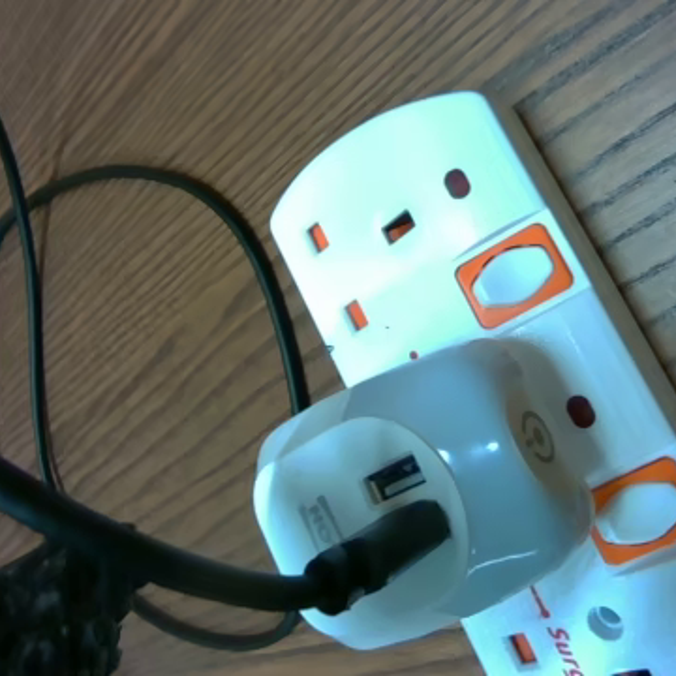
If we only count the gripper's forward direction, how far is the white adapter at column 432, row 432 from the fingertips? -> 0.015 meters or so.
